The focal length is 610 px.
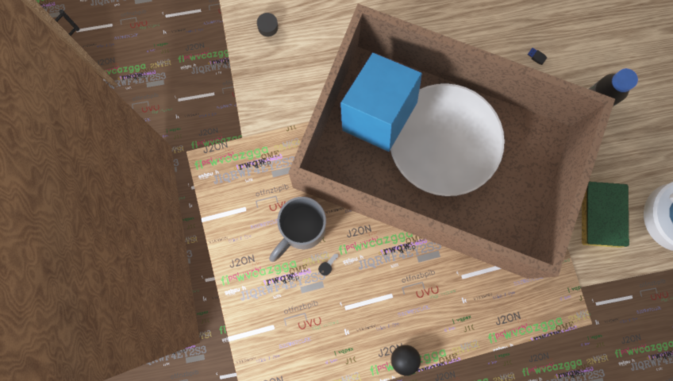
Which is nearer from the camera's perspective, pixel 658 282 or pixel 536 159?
pixel 536 159

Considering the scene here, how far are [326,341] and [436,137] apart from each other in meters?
0.351

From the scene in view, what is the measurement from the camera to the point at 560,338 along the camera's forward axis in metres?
1.810

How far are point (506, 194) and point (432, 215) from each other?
0.395ft

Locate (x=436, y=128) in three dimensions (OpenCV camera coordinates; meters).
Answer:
(0.154, -0.095, 0.941)

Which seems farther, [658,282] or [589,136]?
[658,282]

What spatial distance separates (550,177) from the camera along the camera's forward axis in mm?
936

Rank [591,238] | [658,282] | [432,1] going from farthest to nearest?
1. [658,282]
2. [432,1]
3. [591,238]

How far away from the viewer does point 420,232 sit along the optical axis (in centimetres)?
87.3

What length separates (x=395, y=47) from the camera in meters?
0.915

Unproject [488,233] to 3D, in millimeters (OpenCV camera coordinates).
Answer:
(230, 65, 919)

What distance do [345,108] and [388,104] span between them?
0.193ft

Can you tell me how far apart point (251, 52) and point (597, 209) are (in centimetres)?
58.3

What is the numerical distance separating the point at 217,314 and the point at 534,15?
4.081 feet

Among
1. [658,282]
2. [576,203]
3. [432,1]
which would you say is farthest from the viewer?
[658,282]

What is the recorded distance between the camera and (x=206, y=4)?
1966mm

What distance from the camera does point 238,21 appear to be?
97.3cm

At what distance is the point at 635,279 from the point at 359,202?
4.480 ft

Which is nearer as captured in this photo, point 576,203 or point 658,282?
point 576,203

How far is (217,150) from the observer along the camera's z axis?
0.935 metres

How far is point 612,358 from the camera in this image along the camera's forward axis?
1.804 metres

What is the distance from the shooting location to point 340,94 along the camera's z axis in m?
0.952

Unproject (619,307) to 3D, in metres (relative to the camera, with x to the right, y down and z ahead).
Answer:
(0.853, 0.353, 1.829)
